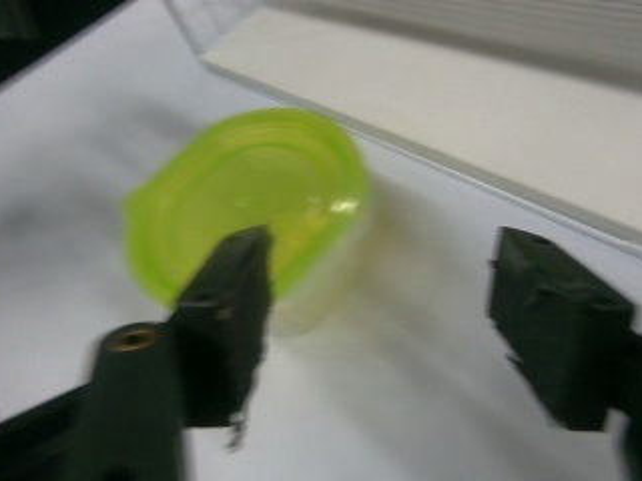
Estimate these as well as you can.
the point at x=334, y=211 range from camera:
18 centimeters
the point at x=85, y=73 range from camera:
44 centimeters
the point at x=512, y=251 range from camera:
9 centimeters
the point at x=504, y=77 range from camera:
24 centimeters
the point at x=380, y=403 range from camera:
18 centimeters
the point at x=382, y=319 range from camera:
20 centimeters
